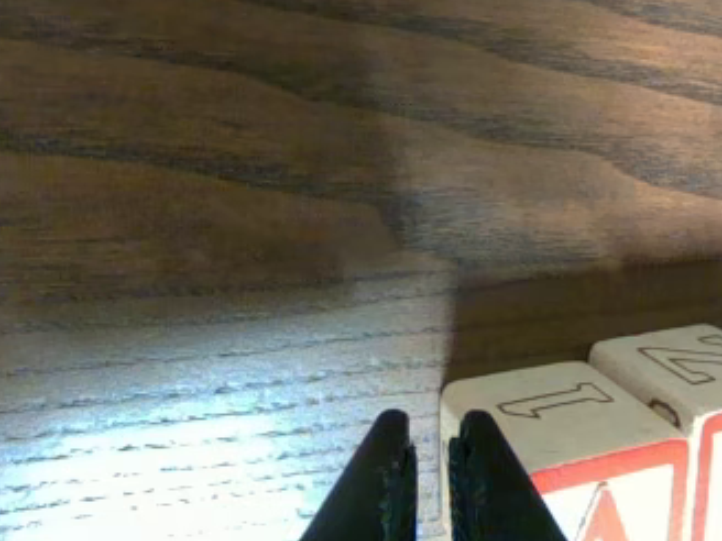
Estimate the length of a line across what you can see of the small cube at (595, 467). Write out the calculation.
Physical size ≈ 3.8 cm
Opposite edges: (487, 376), (678, 538)
Size in the image = sqrt((678 - 487)^2 + (538 - 376)^2) = 250 px
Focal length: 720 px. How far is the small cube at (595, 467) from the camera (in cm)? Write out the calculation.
Distance = focal length * physical size / size in the image = 720 * 3.8 / 250 = 10.9 cm
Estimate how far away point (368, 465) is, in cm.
7.6
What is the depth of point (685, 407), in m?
0.109
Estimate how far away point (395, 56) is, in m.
0.111
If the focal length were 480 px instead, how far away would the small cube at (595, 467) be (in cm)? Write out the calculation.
Distance = focal length * physical size / size in the image = 480 * 3.8 / 250 = 7.3 cm
